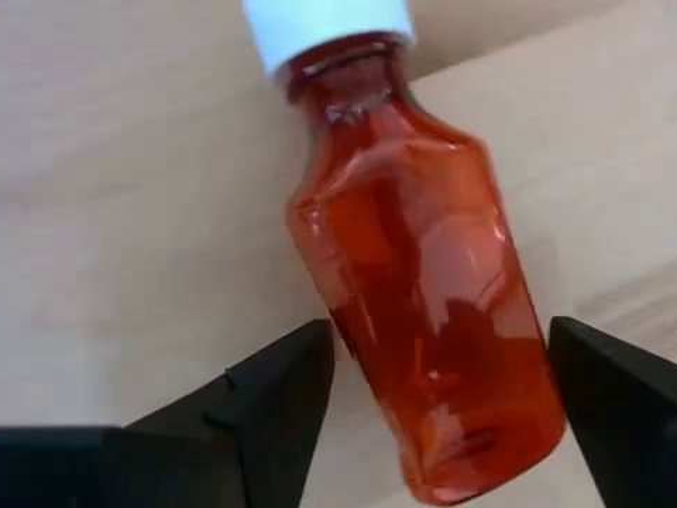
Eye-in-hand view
Before grasping the white cap near (329, 24), does the gripper need to go left? -> Yep
